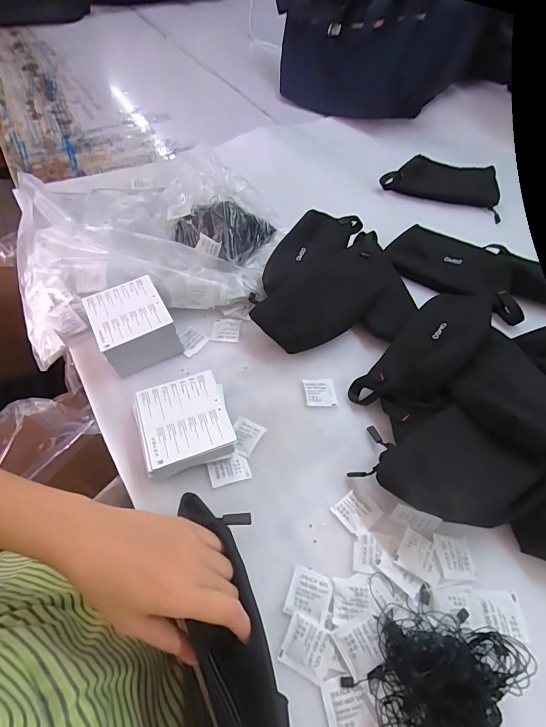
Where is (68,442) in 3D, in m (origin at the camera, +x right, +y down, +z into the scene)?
(-0.358, 0.138, 0.678)

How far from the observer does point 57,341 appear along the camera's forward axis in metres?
0.527

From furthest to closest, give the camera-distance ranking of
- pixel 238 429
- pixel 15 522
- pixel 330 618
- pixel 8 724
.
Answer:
pixel 238 429 → pixel 330 618 → pixel 15 522 → pixel 8 724

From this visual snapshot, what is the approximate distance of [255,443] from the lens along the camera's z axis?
0.442 m

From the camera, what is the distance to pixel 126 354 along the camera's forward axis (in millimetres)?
477

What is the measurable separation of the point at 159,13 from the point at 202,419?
156.1cm

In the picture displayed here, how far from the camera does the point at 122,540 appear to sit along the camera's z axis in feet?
0.887

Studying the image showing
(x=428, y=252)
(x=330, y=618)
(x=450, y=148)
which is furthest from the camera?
(x=450, y=148)

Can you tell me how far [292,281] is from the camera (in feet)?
1.716

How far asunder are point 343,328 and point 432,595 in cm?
31.6

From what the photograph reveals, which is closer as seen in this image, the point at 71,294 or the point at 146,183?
the point at 71,294

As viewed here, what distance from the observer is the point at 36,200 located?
0.579 metres

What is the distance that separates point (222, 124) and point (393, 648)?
1202 mm

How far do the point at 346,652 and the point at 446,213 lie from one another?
2.384 ft

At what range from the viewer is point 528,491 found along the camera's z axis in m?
0.356

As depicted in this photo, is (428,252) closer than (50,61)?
Yes

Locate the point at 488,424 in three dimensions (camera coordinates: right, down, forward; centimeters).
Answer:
(21.2, 6.0, 38.1)

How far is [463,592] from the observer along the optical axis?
36.2 cm

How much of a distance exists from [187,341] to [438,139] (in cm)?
85.6

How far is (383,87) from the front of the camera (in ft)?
2.823

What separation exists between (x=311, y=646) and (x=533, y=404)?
0.299 m

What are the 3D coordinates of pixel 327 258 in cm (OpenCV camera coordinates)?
(7.7, -14.8, 54.9)

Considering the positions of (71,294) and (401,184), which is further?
(401,184)
